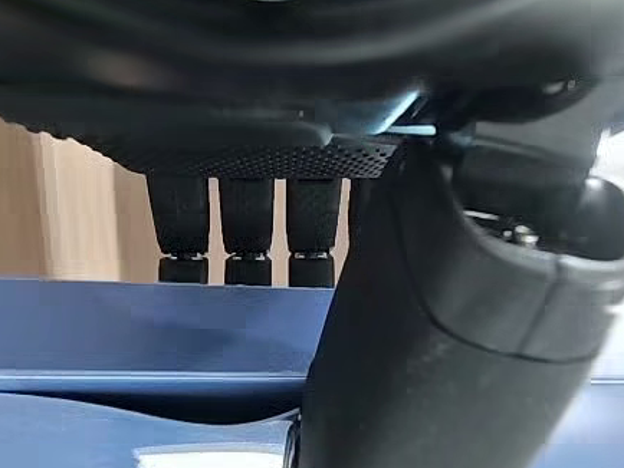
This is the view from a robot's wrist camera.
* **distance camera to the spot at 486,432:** 6.6 centimetres
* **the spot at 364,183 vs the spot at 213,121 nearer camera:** the spot at 213,121
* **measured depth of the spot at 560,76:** 5.6 centimetres
